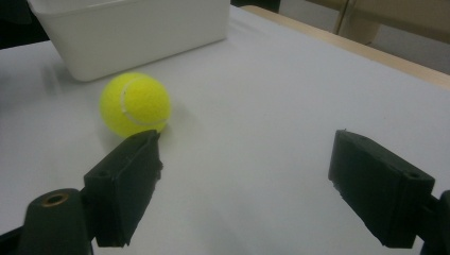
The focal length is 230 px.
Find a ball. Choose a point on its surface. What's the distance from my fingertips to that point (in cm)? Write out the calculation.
Where the fingertips would meet: at (242, 140), depth ≈ 11.2 cm
Ball: at (135, 104), depth ≈ 20.1 cm
Forward = object depth - fingertip depth = 20.1 - 11.2 = 8.9 cm
Right of the fingertips ≈ -8.7 cm
Down from the fingertips ≈ -2.6 cm
Total distance = sqrt(forward^2 + right^2 + down^2) = sqrt(8.9^2 + (-8.7)^2 + (-2.6)^2) = 12.7 cm
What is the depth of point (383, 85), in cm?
31.8
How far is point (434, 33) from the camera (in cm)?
122.6
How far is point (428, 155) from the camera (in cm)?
23.0
